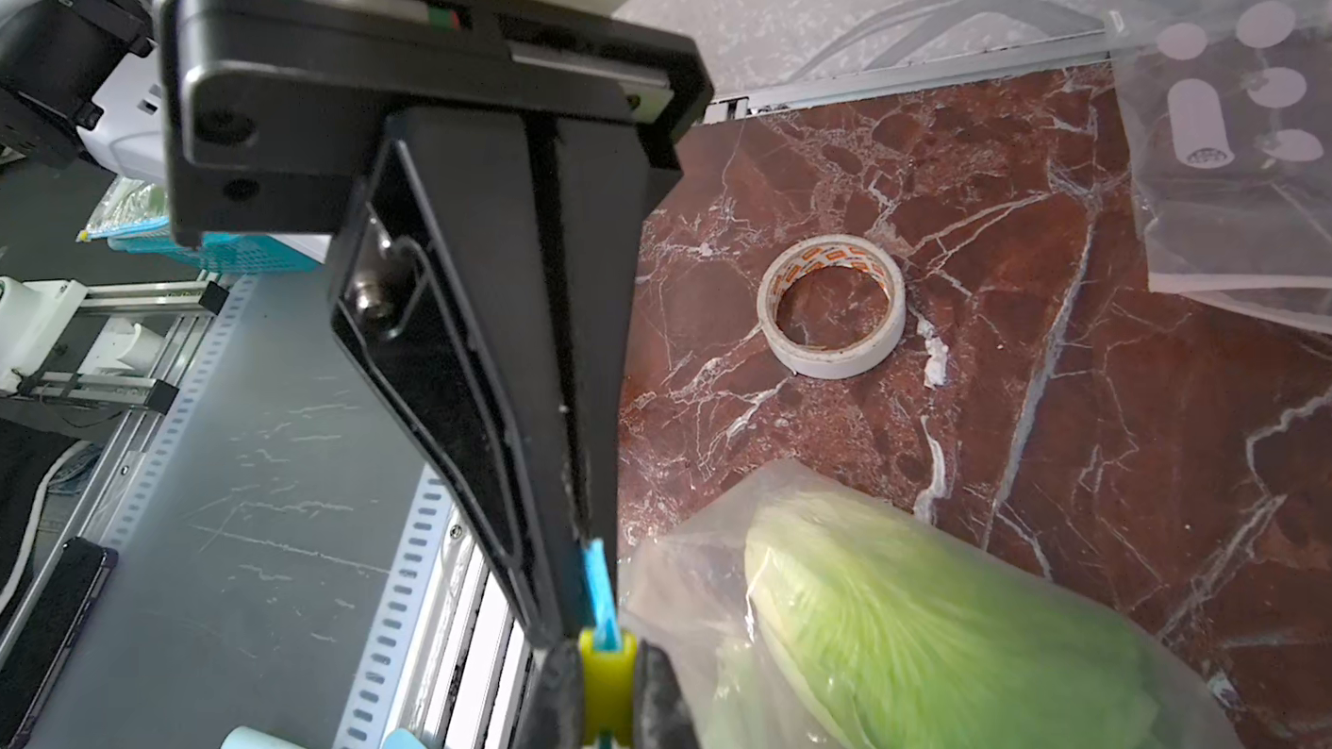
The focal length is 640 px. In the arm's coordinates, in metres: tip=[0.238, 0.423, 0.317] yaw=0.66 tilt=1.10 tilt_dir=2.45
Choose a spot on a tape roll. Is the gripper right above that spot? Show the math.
Tape roll: at (839, 250)
Spot straight below the gripper: (825, 748)
Error right in the image ≈ 0.060 m
Error up in the image ≈ 0.273 m
Image right, in the arm's axes = (cos(yaw), sin(yaw)) = (cos(0.66), sin(0.66)) = (0.790, 0.613)
Image up, in the arm's axes = (-sin(yaw), cos(yaw)) = (-0.613, 0.790)
Move = error right · image right + error up · image up = 0.060 · (0.790, 0.613) + 0.273 · (-0.613, 0.790) = (-0.120, 0.252) m
Goal = tip + move = (0.238, 0.423) + (-0.120, 0.252) = (0.118, 0.675) m
Distance to move = √((-0.120)² + 0.252²) = 0.279 m
Lined up (within 0.02 m)? 0.279 ≥ 0.02, so no
